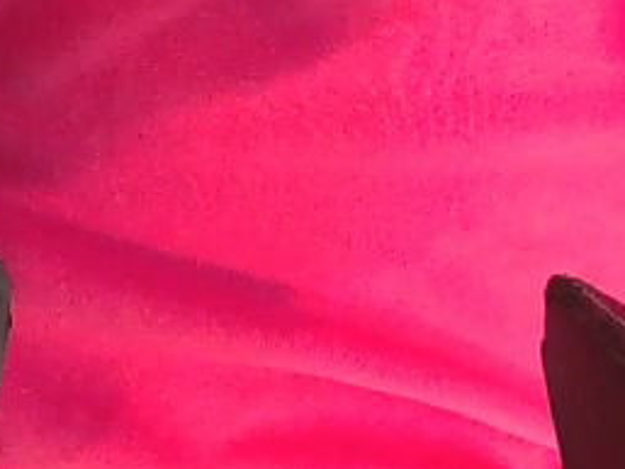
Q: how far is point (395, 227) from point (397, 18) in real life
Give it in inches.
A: approx 2.1 inches
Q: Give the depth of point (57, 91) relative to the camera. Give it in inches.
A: 5.8 inches, roughly.
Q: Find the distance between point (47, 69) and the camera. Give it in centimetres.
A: Somewhere near 14.3 centimetres.
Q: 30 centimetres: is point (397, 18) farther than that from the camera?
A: nope
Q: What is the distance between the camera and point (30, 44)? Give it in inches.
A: About 5.5 inches from the camera.
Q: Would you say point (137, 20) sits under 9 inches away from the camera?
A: yep
